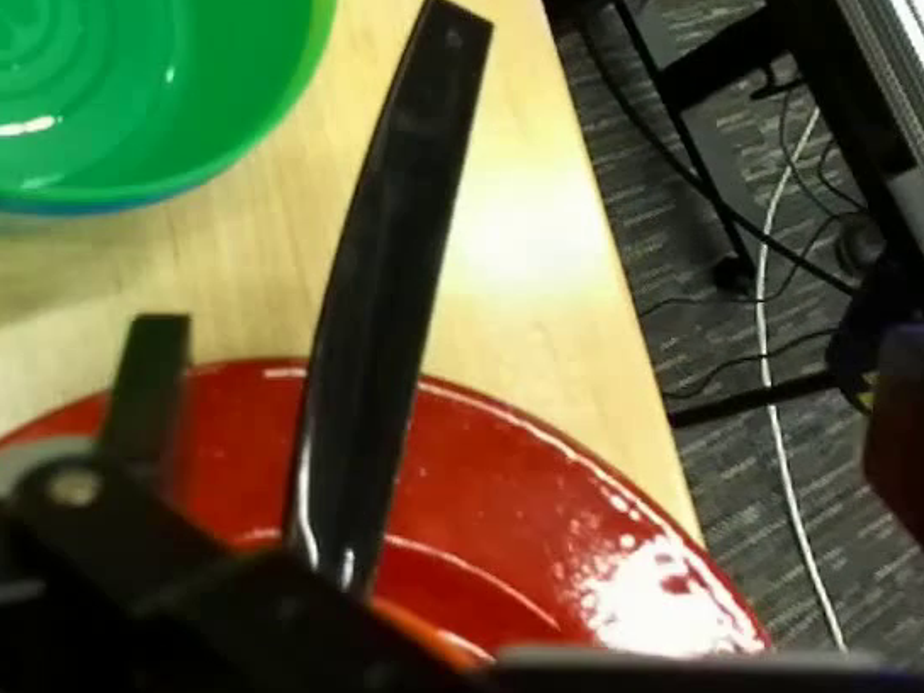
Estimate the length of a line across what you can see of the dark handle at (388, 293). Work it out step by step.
Actual span: about 1.8 cm
Edges: (329, 281), (432, 303)
Apparent span = sqrt((432 - 329)^2 + (303 - 281)^2) = 105 px
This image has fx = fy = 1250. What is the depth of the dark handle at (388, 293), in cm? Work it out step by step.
Distance from the camera = focal length * actual span / apparent span = 1250 * 1.8 / 105 = 21.4 cm
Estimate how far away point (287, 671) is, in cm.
8.3
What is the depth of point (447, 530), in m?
0.27
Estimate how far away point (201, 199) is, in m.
0.29
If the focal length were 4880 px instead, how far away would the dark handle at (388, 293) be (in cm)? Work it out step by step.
Distance from the camera = focal length * actual span / apparent span = 4880 * 1.8 / 105 = 83.7 cm
